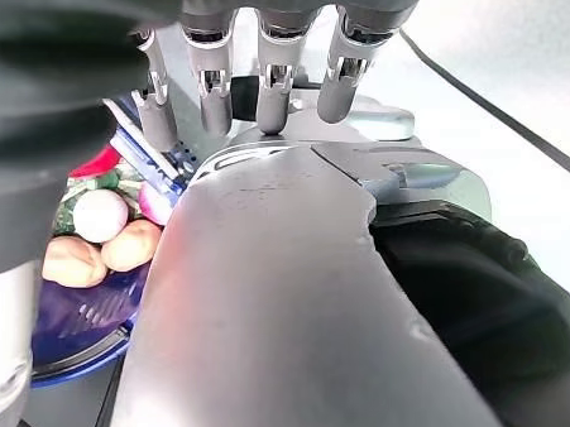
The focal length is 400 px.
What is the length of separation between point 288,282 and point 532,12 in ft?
2.455

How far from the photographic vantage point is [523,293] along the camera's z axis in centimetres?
9.0

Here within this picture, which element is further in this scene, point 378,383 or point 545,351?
point 545,351

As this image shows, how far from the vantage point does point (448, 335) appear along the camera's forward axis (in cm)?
8.6

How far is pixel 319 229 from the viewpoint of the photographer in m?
0.092

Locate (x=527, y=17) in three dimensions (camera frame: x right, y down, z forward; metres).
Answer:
(0.356, -0.290, 0.660)

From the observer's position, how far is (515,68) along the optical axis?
691 mm

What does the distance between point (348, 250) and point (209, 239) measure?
32mm

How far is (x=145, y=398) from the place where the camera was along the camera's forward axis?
2.65 inches

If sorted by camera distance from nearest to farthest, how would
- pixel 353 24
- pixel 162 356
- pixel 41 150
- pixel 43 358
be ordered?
pixel 41 150 < pixel 162 356 < pixel 353 24 < pixel 43 358

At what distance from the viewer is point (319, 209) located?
0.329 ft

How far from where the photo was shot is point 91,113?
0.183 ft

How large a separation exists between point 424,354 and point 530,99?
0.764 meters

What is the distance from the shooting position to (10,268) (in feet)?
0.209

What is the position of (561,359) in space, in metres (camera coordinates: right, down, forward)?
(0.052, 0.028, 0.082)

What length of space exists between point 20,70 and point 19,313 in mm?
55

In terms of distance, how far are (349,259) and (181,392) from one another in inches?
1.62

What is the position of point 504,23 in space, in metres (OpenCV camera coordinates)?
(0.329, -0.287, 0.671)

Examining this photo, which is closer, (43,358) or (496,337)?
(496,337)

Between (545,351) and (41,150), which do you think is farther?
(545,351)

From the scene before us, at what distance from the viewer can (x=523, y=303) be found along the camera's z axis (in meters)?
0.088

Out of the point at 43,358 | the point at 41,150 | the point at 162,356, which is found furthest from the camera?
the point at 43,358

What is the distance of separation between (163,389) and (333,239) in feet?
0.149
